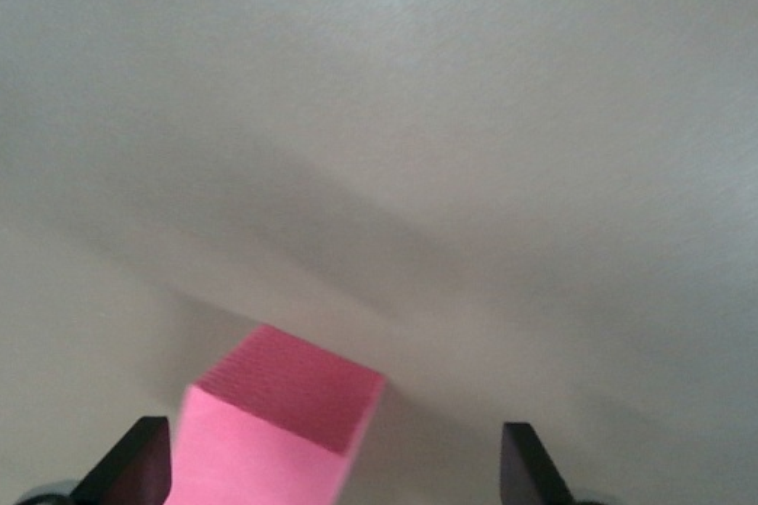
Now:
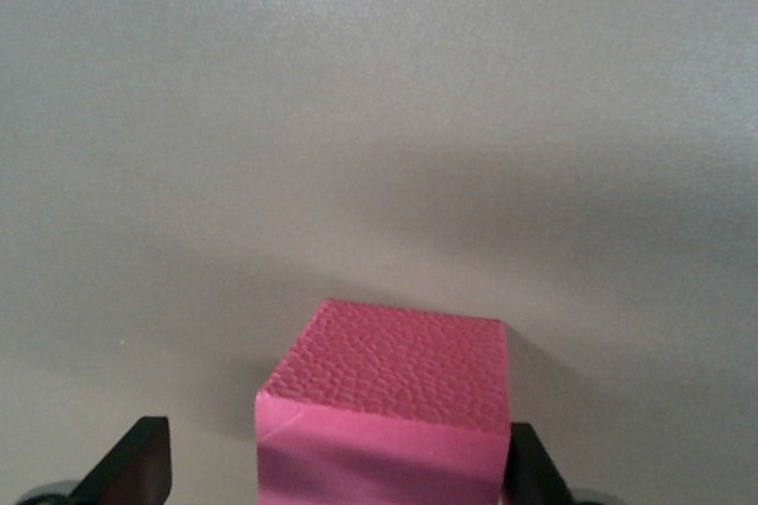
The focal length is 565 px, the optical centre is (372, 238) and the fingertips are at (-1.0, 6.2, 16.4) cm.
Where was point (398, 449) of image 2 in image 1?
[276, 451]
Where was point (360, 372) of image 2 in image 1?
[268, 387]
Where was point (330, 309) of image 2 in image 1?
[263, 333]
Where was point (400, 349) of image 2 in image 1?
[301, 377]
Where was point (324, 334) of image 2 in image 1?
[252, 352]
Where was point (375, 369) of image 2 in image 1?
[279, 388]
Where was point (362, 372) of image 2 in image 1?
[269, 388]
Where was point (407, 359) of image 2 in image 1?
[303, 386]
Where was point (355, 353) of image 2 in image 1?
[268, 372]
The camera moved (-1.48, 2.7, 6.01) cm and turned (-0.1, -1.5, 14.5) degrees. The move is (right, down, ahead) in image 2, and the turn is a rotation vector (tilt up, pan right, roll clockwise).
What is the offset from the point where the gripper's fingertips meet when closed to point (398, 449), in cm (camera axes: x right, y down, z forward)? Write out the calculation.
In image 1: (276, 451)
Lens distortion: small
Corrected for the turn = (276, 451) rotated by (0.1, 1.5, -14.5) degrees = (347, 465)
Shift in x = 347 - 398 = -51 px
Pixels from centre = 347 - 372 = -25 px
Depth = (focal length * move right - pixels from centre * move ahead) / shift = (565 * (-1.48) - (-25) * 6.01) / (-51) = (-836.2 - (-150.25)) / (-51) = -685.95 / (-51) = 13.5 cm
Right of the camera = (x - centre x) * depth / focal length = (398 - 372) * 13.5 / 565 = 0.6 cm
Down from the camera = (y - centre y) * depth / focal length = (449 - 238) * 13.5 / 565 = 5.0 cm
Offset = (right, down, depth) - fingertips = (0.6, 5.0, 13.5) - (-1.0, 6.2, 16.4) = (1.6, -1.2, -2.9) cm
Would closing now pinch that exact spot? maybe
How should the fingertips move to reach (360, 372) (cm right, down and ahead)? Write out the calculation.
In image 1: (268, 387)
Lens distortion: small
Corrected for the turn = (268, 387) rotated by (0.1, 1.5, -14.5) degrees = (323, 405)
Shift in x = 323 - 360 = -37 px
Pixels from centre = 323 - 372 = -49 px
Depth = (focal length * move right - pixels from centre * move ahead) / shift = (565 * (-1.48) - (-49) * 6.01) / (-37) = (-836.2 - (-294.49)) / (-37) = -541.71 / (-37) = 14.6 cm
Right of the camera = (x - centre x) * depth / focal length = (360 - 372) * 14.6 / 565 = -0.3 cm
Down from the camera = (y - centre y) * depth / focal length = (372 - 238) * 14.6 / 565 = 3.5 cm
Offset = (right, down, depth) - fingertips = (-0.3, 3.5, 14.6) - (-1.0, 6.2, 16.4) = (0.7, -2.7, -1.8) cm
Would closing now pinch that exact spot? no
